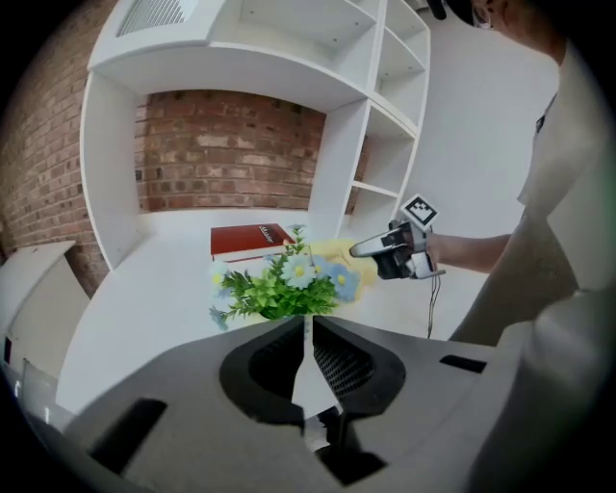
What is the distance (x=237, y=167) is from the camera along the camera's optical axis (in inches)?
20.06

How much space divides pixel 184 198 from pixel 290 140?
19.88 inches

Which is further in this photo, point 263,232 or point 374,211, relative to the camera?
point 374,211

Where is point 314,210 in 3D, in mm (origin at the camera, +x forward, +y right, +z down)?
(606, 22, -148)

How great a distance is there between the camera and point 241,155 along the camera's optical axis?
1.620ft

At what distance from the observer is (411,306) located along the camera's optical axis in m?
0.360

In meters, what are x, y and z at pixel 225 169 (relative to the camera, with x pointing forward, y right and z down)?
(0.496, -0.333, -0.300)

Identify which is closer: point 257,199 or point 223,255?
point 223,255

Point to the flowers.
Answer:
[284,284]

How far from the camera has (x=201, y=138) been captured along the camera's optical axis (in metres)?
0.395

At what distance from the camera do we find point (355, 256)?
10.78 inches

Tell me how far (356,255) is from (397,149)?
21.51 inches

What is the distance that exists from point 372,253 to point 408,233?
0.266 feet

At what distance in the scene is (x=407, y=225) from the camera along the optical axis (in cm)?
24.1

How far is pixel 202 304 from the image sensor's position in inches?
9.80

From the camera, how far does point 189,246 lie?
1.293ft

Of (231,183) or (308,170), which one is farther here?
(308,170)

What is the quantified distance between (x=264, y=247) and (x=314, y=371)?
0.328m
